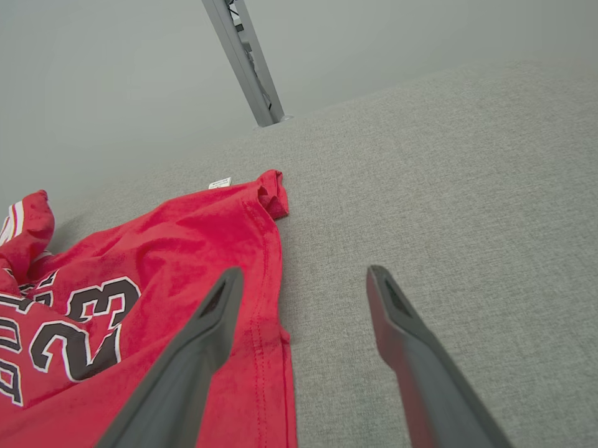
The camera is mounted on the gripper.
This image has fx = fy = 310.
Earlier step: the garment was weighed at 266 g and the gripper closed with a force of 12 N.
(1) Estimate the true distance between the surface at (177, 295) and the surface at (237, 157). Use a full sentence.
Solution: The Euclidean distance from the surface at (177, 295) to the surface at (237, 157) measures 205 mm.
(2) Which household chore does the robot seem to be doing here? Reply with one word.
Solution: Folding
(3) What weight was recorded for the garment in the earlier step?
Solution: 266 g
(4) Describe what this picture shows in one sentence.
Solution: A red garment with black-and-white lettering lies on a grey surface, with two dark gripper fingers in the foreground and a metal post in the background.
(5) How far into the scene is the surface at (469, 89), counting from the camera? Use a full sentence.
Solution: From where the picture was taken, the surface at (469, 89) is about 336 mm away.
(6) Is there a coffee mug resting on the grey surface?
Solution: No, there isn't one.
